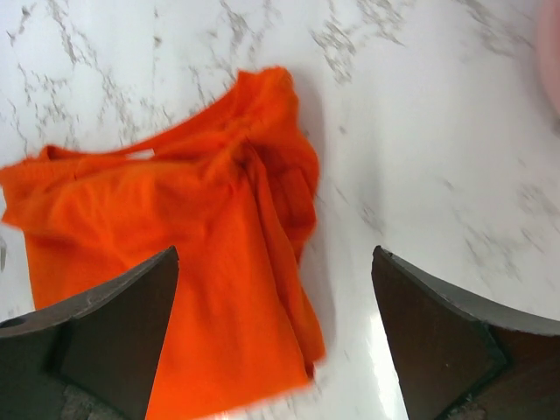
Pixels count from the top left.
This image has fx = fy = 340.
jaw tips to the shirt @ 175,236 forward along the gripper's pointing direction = 0.051 m
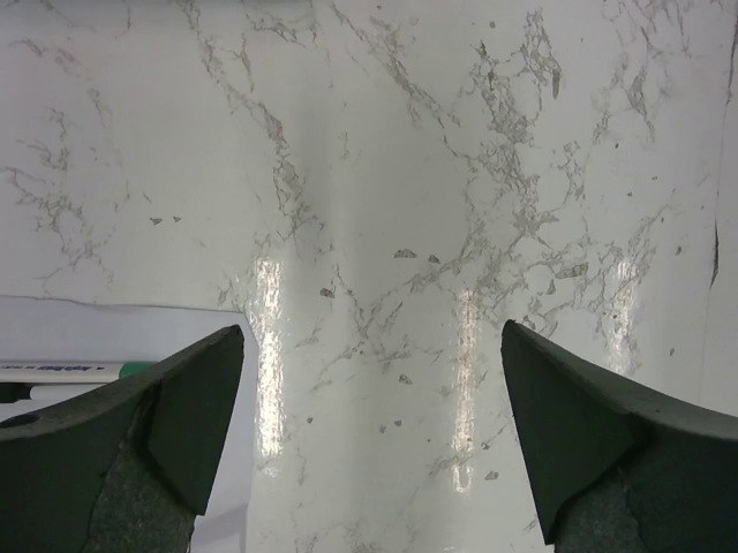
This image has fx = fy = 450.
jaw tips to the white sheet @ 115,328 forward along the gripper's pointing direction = 0.089 m
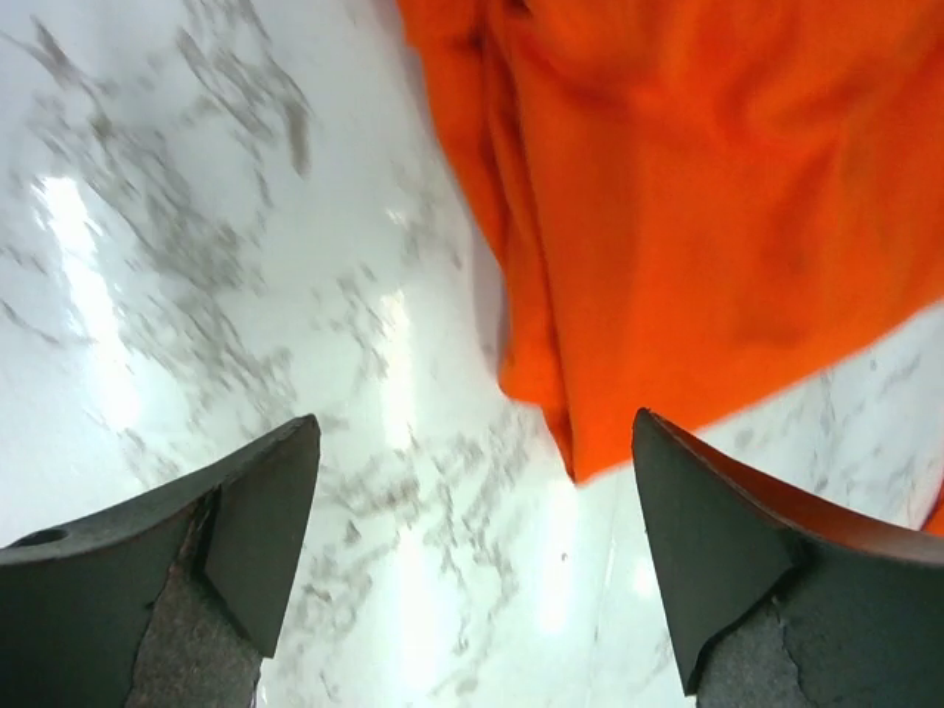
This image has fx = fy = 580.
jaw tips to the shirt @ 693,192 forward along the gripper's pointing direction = 0.082 m
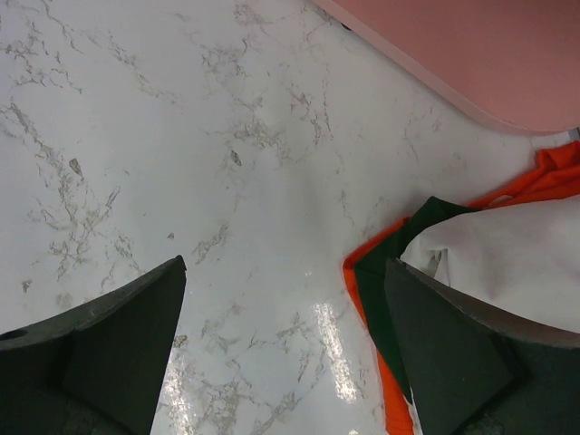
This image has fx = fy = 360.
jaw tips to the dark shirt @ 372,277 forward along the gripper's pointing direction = 0.052 m
